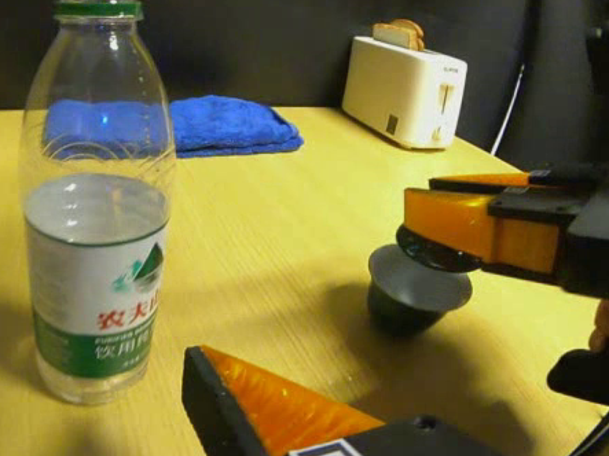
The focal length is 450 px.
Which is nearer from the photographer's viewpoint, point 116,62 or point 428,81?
point 116,62

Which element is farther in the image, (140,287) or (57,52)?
(140,287)

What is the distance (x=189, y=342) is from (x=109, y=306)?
10.6cm

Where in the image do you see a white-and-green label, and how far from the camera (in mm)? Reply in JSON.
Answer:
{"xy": [95, 297], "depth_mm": 152}

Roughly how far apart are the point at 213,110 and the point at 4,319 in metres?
0.408

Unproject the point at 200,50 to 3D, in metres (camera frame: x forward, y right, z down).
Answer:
(0.542, -0.128, -0.273)

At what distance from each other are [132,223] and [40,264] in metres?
0.042

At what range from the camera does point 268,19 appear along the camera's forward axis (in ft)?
1.862

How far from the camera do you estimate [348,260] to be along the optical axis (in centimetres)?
37.6

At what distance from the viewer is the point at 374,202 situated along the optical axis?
479 millimetres

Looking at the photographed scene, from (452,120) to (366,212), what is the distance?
12.02 inches

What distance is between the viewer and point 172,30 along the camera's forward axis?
50.1cm

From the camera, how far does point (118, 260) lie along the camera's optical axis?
14.6 cm

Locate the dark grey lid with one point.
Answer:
[415, 280]

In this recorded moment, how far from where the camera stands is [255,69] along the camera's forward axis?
2.011 ft

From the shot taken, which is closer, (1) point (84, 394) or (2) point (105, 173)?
(2) point (105, 173)

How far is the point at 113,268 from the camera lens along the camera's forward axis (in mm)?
147

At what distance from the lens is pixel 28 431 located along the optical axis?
16.5cm

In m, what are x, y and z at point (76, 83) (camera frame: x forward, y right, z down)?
(0.112, -0.067, -0.050)
